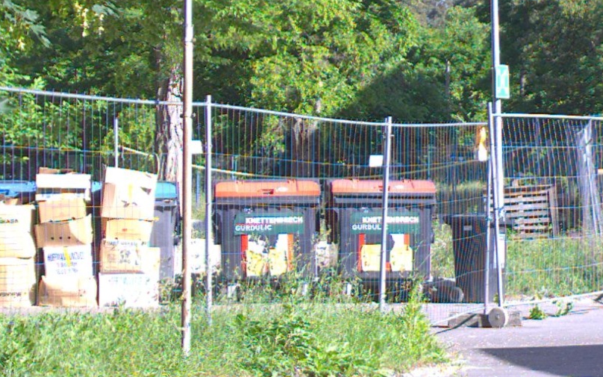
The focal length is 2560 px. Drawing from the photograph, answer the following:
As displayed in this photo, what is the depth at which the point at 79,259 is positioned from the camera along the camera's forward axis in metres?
29.1

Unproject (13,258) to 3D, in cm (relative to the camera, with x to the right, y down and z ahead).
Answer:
(-327, 79, 2915)

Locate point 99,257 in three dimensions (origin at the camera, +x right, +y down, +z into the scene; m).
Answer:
(-2.29, 0.78, 29.11)

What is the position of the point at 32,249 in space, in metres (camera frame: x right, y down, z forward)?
(-3.06, 0.69, 29.14)

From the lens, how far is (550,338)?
2283 centimetres

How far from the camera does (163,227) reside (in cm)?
2915

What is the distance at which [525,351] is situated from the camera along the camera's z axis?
70.9 feet

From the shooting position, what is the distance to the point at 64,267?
96.3ft

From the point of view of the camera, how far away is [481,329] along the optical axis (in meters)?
23.9

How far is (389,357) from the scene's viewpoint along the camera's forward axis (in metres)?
18.4

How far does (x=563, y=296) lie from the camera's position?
25.4 m

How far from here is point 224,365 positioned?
16698 mm
